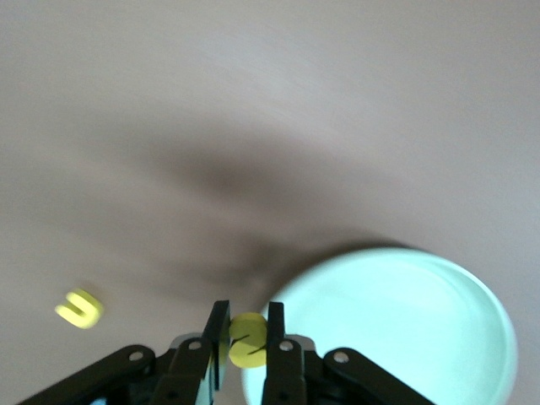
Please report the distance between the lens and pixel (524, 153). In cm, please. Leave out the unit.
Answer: 23
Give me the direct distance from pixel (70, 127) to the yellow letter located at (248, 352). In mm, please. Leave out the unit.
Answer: 185
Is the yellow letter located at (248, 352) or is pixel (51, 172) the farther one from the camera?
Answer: pixel (51, 172)
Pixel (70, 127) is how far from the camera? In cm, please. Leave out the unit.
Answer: 22
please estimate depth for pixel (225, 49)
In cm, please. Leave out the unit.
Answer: 21
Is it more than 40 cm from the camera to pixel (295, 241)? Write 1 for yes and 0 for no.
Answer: 0
